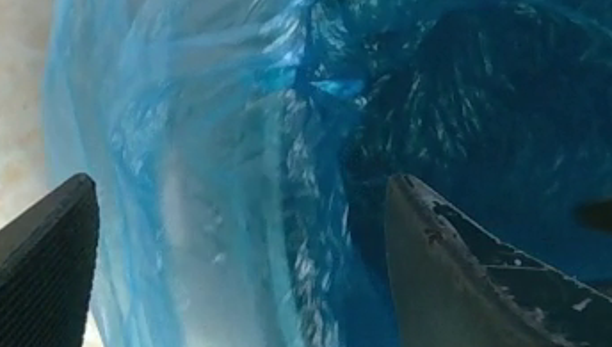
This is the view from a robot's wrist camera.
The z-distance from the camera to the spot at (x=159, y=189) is 0.17 meters.
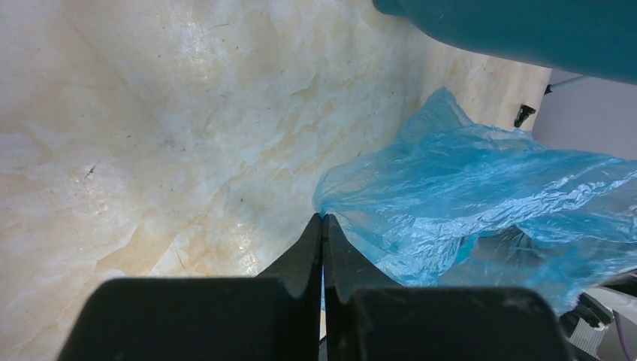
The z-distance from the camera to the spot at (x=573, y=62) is 0.18 meters.
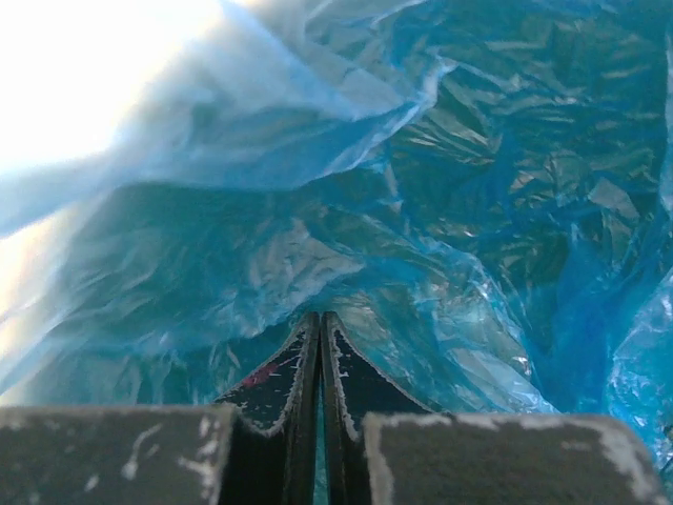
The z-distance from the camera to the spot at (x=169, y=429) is 0.03 meters.
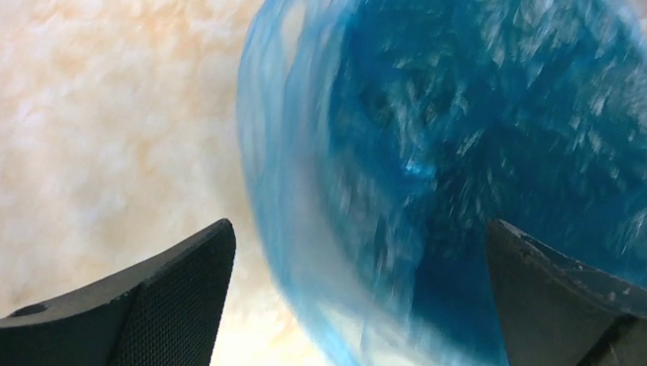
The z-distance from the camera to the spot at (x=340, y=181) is 0.18 meters.
